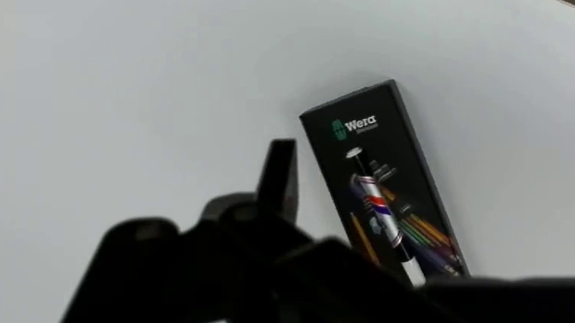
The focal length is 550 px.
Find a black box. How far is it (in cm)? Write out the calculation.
Pixel: (360, 133)
Endpoints: (338, 211), (430, 175)
Span in the image = sqrt((430 - 338)^2 + (211 - 175)^2) = 99 px
True span ≈ 9.7 cm
Depth = focal length * true span / span in the image = 550 * 9.7 / 99 = 53.9 cm
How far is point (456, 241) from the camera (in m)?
0.56
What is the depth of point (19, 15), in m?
0.62
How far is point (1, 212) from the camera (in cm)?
66.3
